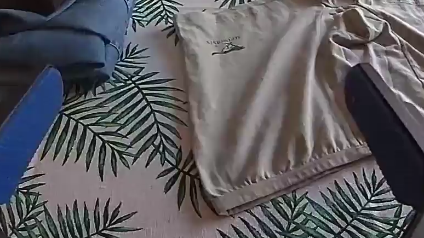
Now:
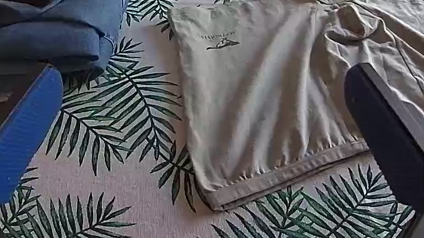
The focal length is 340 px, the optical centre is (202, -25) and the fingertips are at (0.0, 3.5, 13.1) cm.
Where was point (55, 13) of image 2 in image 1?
[60, 22]
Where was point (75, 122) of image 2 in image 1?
[81, 129]
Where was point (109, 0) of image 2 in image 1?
[114, 7]
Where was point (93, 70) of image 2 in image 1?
[99, 76]
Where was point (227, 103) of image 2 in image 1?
[232, 108]
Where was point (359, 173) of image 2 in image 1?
[363, 177]
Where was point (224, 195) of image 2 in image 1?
[230, 200]
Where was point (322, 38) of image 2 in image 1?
[327, 42]
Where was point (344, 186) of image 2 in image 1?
[349, 191]
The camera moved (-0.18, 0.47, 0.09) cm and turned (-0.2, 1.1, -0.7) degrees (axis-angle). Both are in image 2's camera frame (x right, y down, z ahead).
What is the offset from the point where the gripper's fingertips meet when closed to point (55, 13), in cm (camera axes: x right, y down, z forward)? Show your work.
In image 1: (60, 22)
Lens distortion: too large to triangulate
Depth by eye ≈ 27.5 cm
Right of the camera ≈ -12.9 cm
Down from the camera ≈ 3.4 cm
Offset = (right, down, depth) − fingertips = (-12.9, 3.4, 27.5) − (0.0, 3.5, 13.1) = (-12.9, -0.1, 14.4) cm
Would closing now pinch that exact spot? no
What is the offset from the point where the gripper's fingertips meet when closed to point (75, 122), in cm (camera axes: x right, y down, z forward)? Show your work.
In image 1: (81, 129)
Lens distortion: too large to triangulate
Depth by eye ≈ 26.7 cm
Right of the camera ≈ -11.4 cm
Down from the camera ≈ 13.2 cm
Offset = (right, down, depth) − fingertips = (-11.4, 13.2, 26.7) − (0.0, 3.5, 13.1) = (-11.4, 9.7, 13.6) cm
Would closing now pinch that exact spot? no
